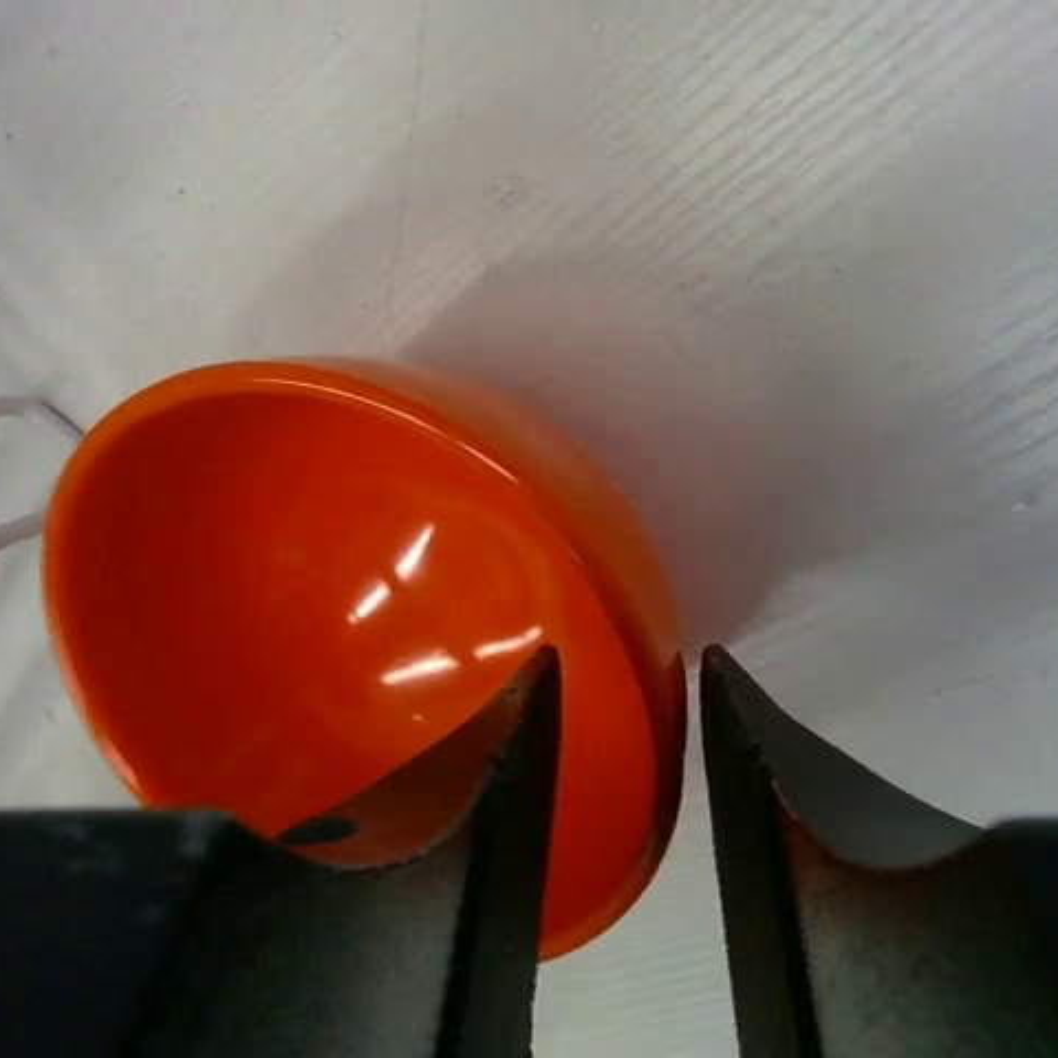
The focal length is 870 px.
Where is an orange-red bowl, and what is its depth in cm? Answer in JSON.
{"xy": [307, 560], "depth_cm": 17.6}
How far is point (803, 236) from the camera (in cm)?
14.4
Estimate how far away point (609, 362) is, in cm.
16.3
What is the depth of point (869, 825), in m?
0.073
